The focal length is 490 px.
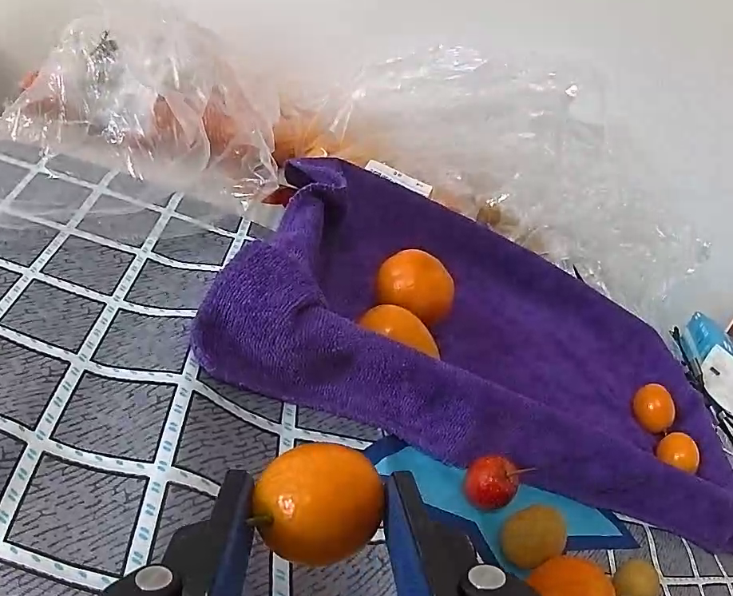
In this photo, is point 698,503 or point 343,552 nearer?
point 343,552

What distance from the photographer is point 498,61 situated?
0.377 meters

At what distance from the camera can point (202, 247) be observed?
0.803 feet

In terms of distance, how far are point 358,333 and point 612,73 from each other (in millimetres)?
463

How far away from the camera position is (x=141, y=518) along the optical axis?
0.390ft

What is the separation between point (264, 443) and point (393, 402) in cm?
5.4

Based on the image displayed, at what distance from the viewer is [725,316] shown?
62.6cm

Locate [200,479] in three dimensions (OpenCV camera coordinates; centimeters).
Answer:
(-5.1, 5.5, 13.7)

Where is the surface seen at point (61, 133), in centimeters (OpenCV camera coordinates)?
(-17.5, -10.4, 23.8)

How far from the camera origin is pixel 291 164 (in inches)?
12.71

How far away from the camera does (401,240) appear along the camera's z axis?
0.349m

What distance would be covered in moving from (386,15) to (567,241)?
0.269 metres

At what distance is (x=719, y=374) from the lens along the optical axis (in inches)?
18.62

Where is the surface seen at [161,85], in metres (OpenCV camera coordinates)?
(-0.130, -0.144, 0.283)

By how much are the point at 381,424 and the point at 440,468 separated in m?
0.032

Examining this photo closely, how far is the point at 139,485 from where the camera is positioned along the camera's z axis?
12.7 cm

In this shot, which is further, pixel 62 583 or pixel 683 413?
pixel 683 413

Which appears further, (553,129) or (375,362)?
(553,129)

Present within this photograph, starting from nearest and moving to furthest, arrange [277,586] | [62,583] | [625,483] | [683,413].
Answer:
[62,583] < [277,586] < [625,483] < [683,413]

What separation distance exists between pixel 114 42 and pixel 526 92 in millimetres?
328

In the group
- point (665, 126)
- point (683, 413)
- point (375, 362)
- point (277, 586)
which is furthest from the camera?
point (665, 126)

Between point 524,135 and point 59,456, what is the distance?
0.457m

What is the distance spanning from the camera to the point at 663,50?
431mm
